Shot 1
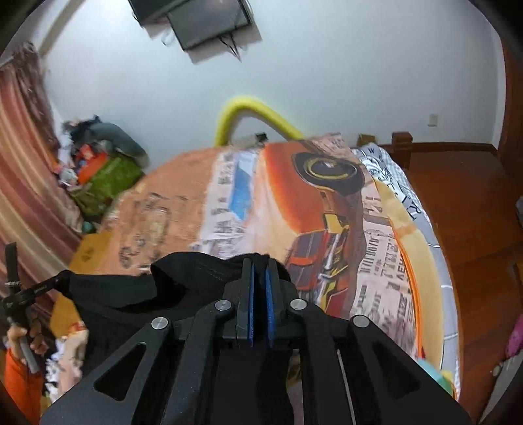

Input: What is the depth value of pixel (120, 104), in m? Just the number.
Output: 1.050
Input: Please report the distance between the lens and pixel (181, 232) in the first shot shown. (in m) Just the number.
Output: 0.414
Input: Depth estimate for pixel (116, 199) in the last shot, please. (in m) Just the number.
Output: 0.913
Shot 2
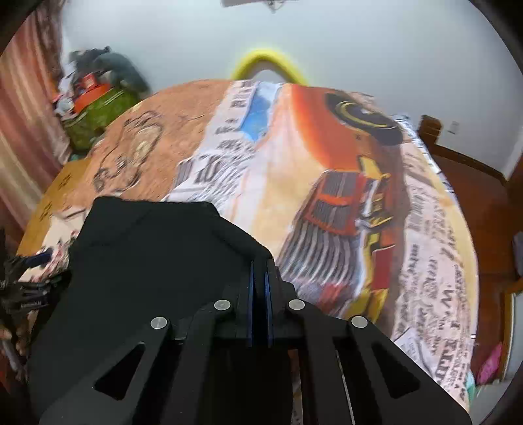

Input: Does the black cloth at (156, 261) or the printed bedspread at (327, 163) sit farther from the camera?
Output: printed bedspread
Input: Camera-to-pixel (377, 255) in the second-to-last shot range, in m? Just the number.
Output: 0.234
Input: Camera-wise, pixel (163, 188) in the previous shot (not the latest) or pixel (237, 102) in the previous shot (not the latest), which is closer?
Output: pixel (163, 188) in the previous shot (not the latest)
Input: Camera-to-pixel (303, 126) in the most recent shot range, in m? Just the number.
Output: 0.299
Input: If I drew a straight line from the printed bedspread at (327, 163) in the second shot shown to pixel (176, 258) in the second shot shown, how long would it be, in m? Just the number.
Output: 0.213
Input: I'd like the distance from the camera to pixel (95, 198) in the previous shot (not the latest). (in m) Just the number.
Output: 1.149
